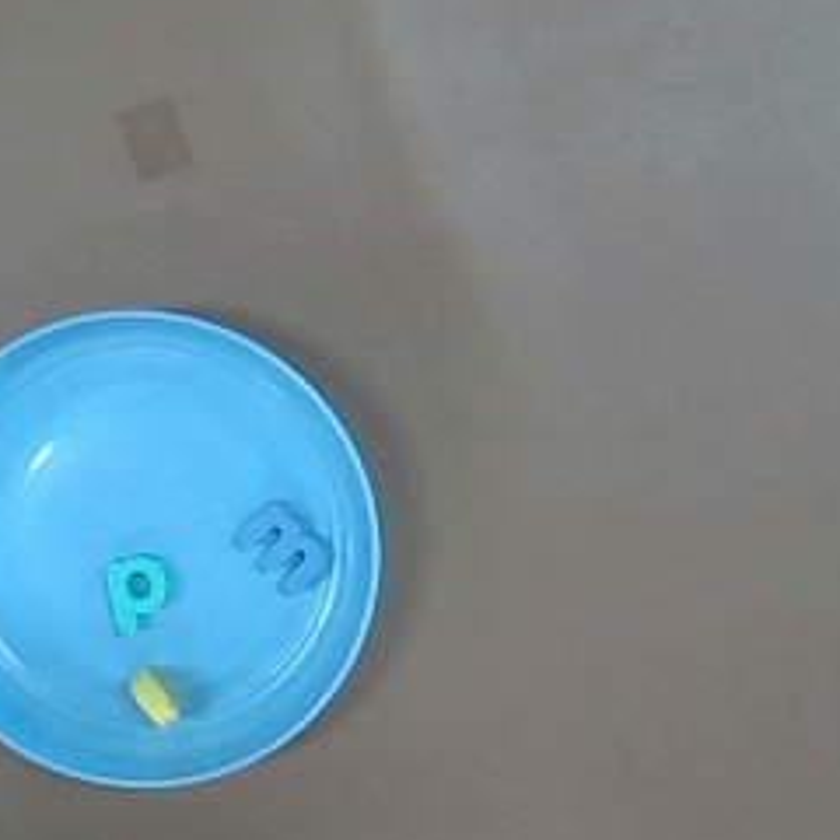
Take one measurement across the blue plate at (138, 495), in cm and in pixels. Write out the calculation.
Physical size ≈ 19.7 cm
Edge pixels: (140, 313), (140, 785)
Size in pixels = 785 - 313 = 472 px
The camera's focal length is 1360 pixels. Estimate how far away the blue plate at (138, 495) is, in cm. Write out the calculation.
Distance from the camera = focal length × physical size / size in pixels = 1360 × 19.7 / 472 = 56.8 cm
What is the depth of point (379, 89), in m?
0.55
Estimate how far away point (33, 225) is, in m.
0.56
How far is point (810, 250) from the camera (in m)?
0.56
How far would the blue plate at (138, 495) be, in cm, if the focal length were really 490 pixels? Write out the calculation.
Distance from the camera = focal length × physical size / size in pixels = 490 × 19.7 / 472 = 20.5 cm
